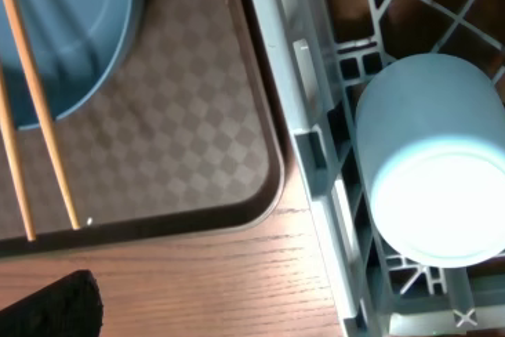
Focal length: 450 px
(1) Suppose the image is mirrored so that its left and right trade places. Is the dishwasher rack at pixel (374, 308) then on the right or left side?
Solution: Left
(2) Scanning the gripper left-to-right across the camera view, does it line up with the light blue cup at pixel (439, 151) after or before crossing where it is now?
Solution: After
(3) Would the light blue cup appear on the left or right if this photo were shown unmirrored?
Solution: Right
